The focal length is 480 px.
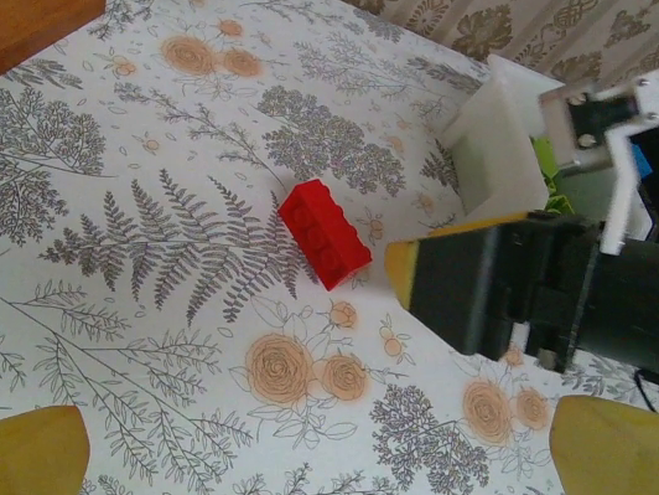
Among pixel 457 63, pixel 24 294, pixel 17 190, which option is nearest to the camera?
pixel 24 294

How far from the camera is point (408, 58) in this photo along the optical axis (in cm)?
48.8

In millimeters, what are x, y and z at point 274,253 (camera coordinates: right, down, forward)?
(-35, 4, 305)

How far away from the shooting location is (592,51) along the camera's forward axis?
570 millimetres

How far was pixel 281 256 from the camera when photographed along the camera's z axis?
0.307 metres

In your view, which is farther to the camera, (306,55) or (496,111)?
(306,55)

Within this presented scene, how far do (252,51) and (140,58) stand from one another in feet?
0.306

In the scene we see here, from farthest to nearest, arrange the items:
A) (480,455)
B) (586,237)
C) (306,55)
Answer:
(306,55) > (480,455) > (586,237)

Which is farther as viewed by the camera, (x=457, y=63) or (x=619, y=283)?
(x=457, y=63)

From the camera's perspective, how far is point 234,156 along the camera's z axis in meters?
0.327

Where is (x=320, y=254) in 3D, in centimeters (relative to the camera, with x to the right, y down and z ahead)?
(-0.6, 0.5, 30.2)

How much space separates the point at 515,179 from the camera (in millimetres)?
350

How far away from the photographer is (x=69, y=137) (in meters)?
0.278

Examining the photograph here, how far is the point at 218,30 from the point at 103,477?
32.6cm

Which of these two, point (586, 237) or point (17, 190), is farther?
point (17, 190)

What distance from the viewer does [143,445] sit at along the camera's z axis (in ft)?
0.722

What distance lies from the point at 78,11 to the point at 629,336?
36.4 cm

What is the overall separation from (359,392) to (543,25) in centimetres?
46.9

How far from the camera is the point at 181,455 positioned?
0.226m

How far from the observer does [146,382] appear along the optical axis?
23.4cm

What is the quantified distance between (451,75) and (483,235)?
35.7 centimetres

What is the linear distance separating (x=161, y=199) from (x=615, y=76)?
579 mm

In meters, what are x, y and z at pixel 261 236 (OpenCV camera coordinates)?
(-0.043, -0.007, 0.306)
